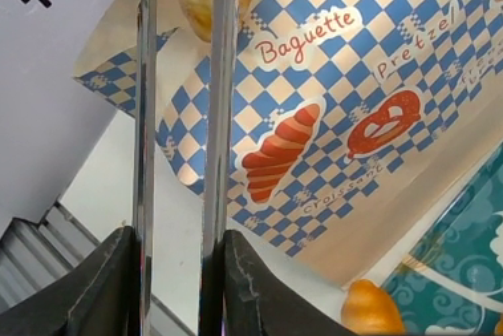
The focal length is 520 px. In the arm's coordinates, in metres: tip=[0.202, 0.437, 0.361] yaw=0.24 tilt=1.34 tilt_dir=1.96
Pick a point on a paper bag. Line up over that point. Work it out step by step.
Paper bag: at (373, 85)
Spot straight below the gripper: (178, 243)
Error right in the picture ≈ 0.035 m
Error up in the picture ≈ 0.115 m
Picture right, in the arm's axes = (cos(yaw), sin(yaw)) = (cos(0.24), sin(0.24)) = (0.971, 0.238)
Picture up, in the arm's axes = (-sin(yaw), cos(yaw)) = (-0.238, 0.971)
Move = error right * picture right + error up * picture up = 0.035 * (0.971, 0.238) + 0.115 * (-0.238, 0.971) = (0.007, 0.120) m
Target = tip + move = (0.202, 0.437) + (0.007, 0.120) = (0.209, 0.557) m
Distance to move = sqrt(0.007^2 + 0.120^2) = 0.120 m
Lined up already (within 0.02 m)? 0.120 >= 0.02, so no
